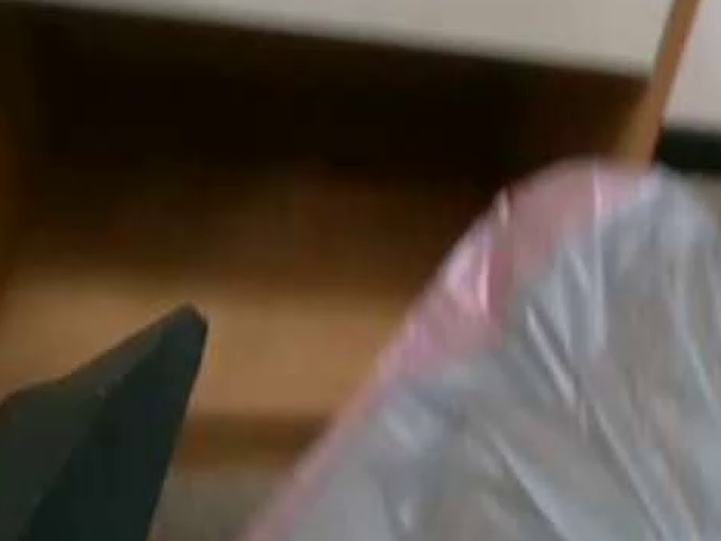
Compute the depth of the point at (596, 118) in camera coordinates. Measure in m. 0.437 m.
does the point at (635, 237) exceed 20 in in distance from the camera Nope.
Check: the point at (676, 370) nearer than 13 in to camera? Yep.
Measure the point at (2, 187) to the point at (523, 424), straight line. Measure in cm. 41.8 cm.
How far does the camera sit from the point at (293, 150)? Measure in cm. 63.6 cm.
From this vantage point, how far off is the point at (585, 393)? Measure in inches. 8.9 in.
